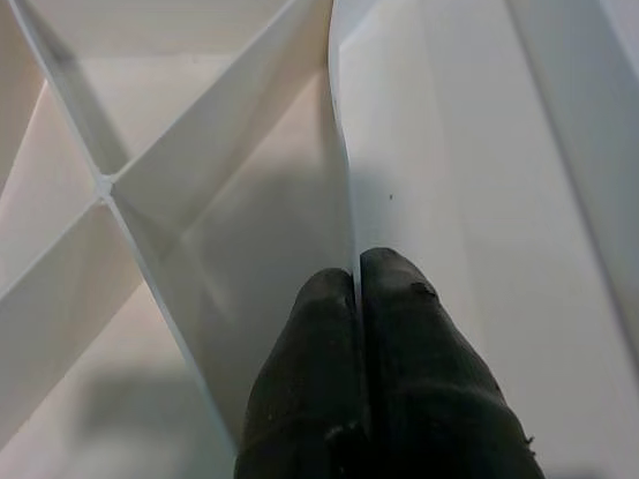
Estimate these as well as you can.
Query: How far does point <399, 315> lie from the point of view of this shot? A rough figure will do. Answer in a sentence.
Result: Point <399, 315> lies at roughly 3 inches from the camera.
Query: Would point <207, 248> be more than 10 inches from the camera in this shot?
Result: no
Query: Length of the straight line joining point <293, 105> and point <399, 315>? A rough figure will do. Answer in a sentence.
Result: distance from point <293, 105> to point <399, 315> is roughly 4 inches
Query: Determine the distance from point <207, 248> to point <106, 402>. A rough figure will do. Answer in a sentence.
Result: The Euclidean distance from point <207, 248> to point <106, 402> measures 2 inches.
